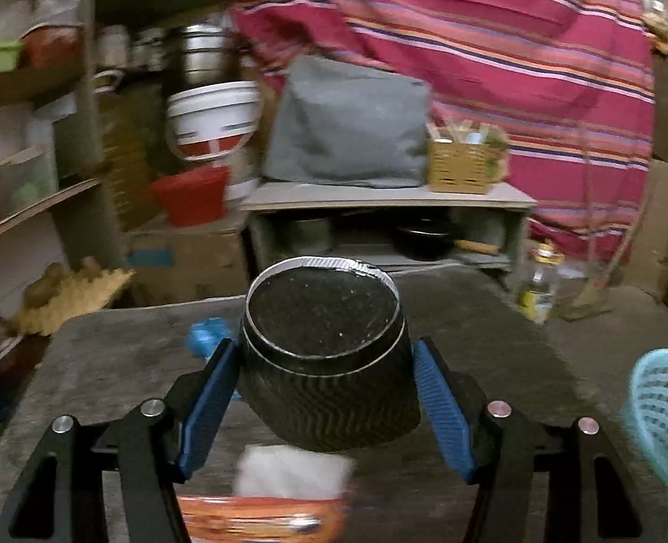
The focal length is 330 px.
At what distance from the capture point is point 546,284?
1.050 meters

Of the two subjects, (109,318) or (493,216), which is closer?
(109,318)

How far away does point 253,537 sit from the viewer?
18.1 cm

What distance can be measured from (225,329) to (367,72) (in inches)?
29.32

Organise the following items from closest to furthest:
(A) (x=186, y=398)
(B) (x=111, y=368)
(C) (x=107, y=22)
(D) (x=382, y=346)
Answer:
1. (A) (x=186, y=398)
2. (D) (x=382, y=346)
3. (B) (x=111, y=368)
4. (C) (x=107, y=22)

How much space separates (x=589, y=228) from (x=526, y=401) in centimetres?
131.0

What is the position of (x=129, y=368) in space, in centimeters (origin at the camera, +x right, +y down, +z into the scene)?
(-27.0, 13.2, 36.4)

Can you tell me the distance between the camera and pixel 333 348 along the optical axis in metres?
0.102

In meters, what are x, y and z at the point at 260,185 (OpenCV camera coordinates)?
(-0.241, -0.285, 1.050)

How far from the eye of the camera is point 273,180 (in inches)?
40.73

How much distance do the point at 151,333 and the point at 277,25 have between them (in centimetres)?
109.8

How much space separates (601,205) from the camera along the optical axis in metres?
1.115

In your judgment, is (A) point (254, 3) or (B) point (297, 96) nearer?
(B) point (297, 96)

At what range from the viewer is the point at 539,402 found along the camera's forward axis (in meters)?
0.282

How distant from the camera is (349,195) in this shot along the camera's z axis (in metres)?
0.831

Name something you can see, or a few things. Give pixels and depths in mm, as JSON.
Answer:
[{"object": "white crumpled paper", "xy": [292, 472], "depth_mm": 239}, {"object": "black ribbed paper cup", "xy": [324, 349], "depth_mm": 102}, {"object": "orange snack wrapper", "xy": [265, 525], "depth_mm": 188}, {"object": "grey table", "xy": [111, 349], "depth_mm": 390}]

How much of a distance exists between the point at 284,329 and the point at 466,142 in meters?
0.812

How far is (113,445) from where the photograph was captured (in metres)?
0.060
